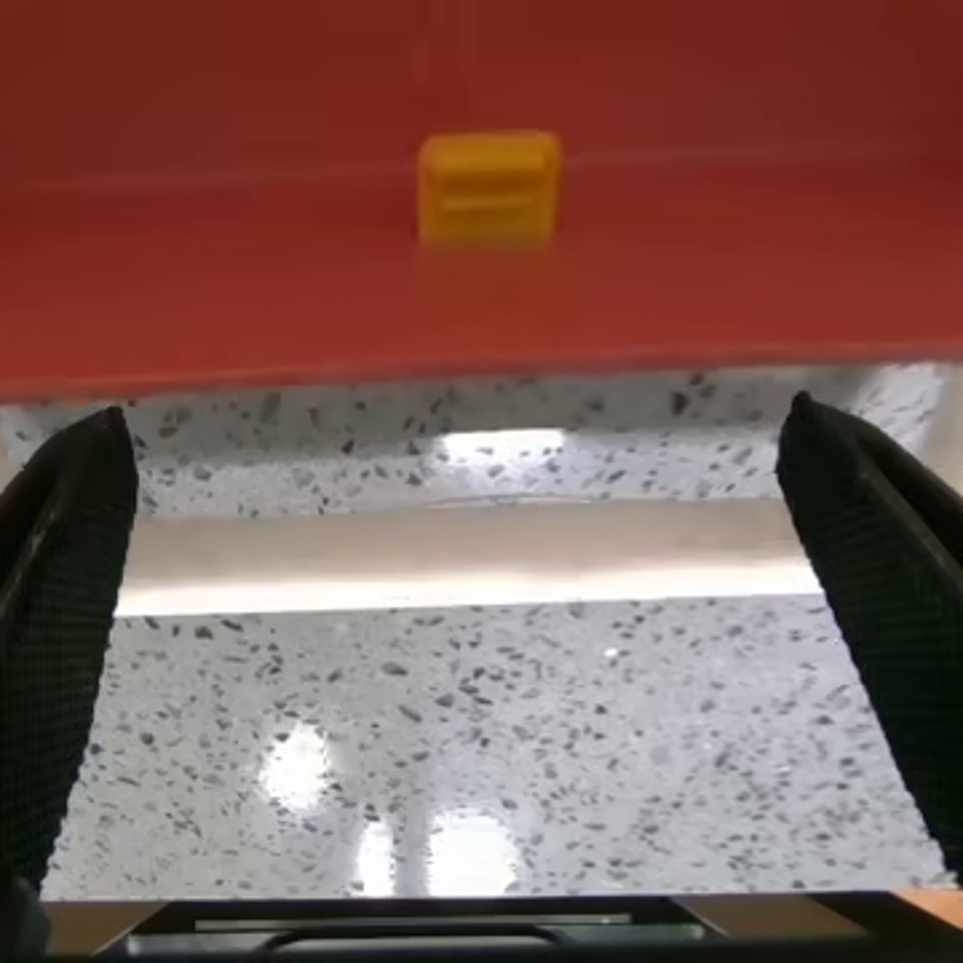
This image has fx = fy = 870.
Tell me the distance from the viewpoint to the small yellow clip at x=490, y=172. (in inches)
about 3.6 inches
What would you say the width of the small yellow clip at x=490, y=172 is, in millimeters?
about 15 millimeters
